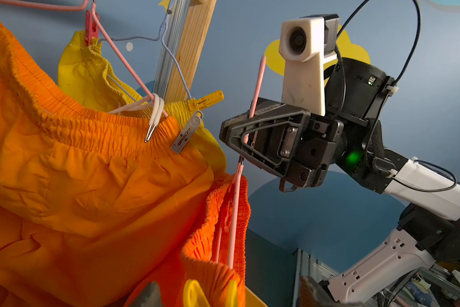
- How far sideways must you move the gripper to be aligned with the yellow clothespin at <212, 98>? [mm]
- Left by 25 mm.
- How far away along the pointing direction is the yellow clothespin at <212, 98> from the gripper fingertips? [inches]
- 10.8 in.
